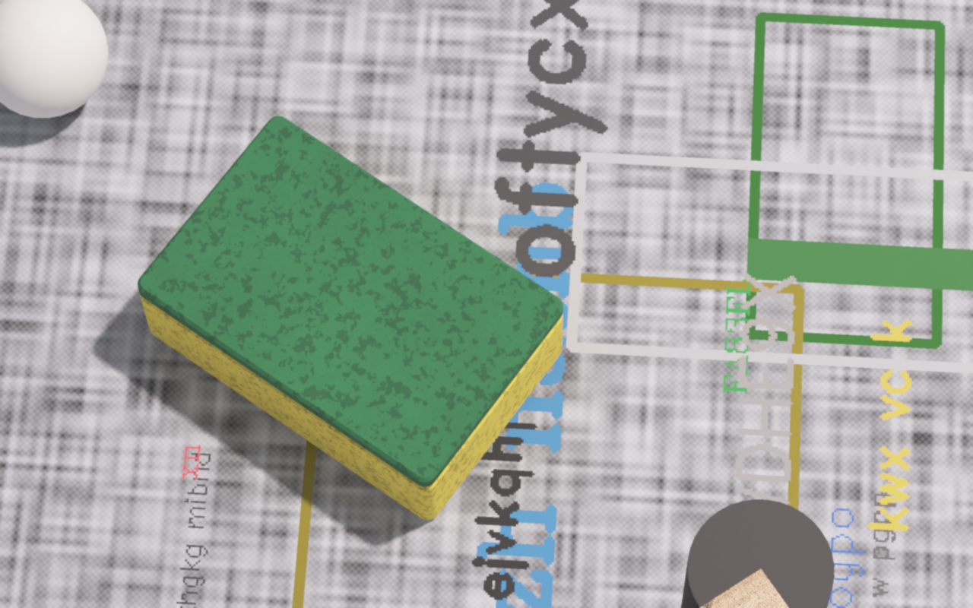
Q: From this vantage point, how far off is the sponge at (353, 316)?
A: 96.8 cm
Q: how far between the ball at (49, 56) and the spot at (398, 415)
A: 15.7 cm
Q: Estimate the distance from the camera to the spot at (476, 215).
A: 102.0 cm
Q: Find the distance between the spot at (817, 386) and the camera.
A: 99.7 cm
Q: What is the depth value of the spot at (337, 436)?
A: 96.6 cm
